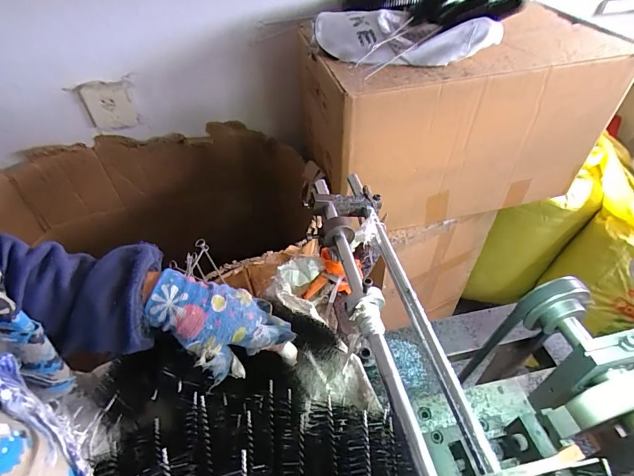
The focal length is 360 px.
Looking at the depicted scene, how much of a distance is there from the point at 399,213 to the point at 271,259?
11.02 inches

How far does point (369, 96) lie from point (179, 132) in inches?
20.98

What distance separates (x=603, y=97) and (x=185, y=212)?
97.5 centimetres

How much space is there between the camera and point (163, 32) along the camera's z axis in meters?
0.740

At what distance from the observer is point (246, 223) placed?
1074 mm

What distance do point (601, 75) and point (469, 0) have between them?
249 mm

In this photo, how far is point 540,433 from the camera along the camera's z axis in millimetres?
317

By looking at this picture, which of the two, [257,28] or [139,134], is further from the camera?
[139,134]

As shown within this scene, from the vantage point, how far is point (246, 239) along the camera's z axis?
3.626ft

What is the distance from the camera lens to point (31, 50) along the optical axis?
2.373 ft

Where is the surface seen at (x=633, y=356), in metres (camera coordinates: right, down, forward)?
(0.254, 0.096, 0.292)

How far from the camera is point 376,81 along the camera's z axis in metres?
0.543

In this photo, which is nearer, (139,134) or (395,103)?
(395,103)

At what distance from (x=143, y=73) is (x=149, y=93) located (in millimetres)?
43

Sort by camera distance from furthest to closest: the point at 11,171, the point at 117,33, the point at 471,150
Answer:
the point at 11,171 → the point at 117,33 → the point at 471,150

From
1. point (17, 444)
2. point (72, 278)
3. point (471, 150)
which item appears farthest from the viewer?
point (471, 150)

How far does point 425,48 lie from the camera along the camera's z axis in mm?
566

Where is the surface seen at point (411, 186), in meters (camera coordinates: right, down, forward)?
(0.173, -0.093, 0.668)

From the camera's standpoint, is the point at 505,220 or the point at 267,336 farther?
the point at 505,220

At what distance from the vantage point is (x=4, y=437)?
0.162 m

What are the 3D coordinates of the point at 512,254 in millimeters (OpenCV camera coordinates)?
(547, 48, 1018)

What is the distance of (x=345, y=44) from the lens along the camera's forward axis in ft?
1.969

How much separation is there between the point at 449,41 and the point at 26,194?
96.9 cm
